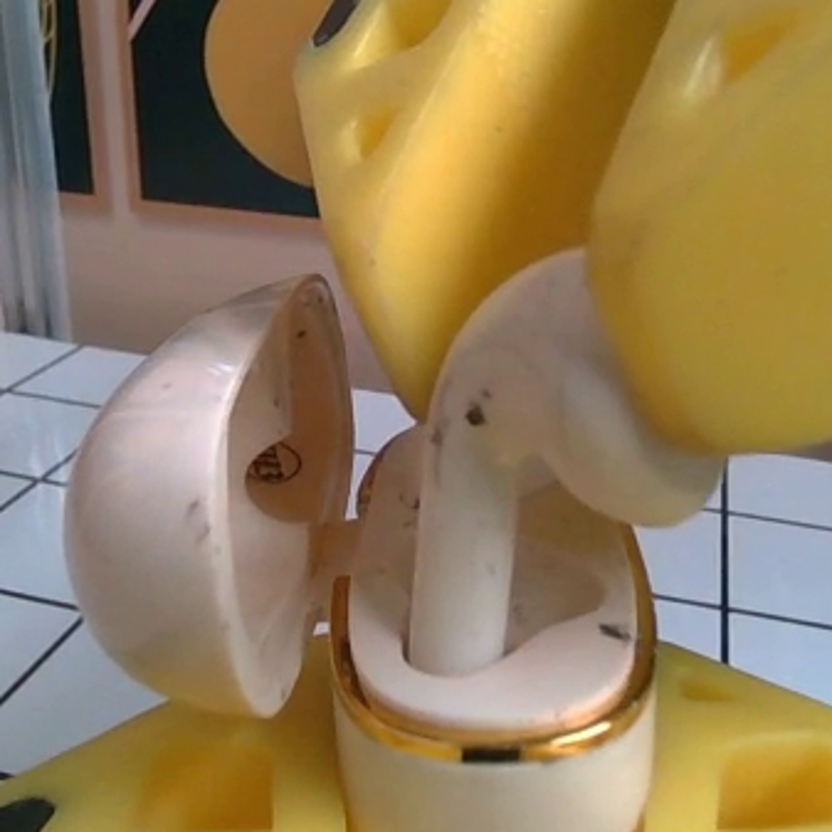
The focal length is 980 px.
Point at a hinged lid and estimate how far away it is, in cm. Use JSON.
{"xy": [201, 509], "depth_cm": 6.7}
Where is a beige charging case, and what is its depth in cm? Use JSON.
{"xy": [477, 793], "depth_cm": 6.2}
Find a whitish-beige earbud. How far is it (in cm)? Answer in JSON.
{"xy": [495, 485], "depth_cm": 6.1}
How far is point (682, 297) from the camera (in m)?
0.048
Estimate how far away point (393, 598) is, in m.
0.074
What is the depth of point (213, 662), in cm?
6.9
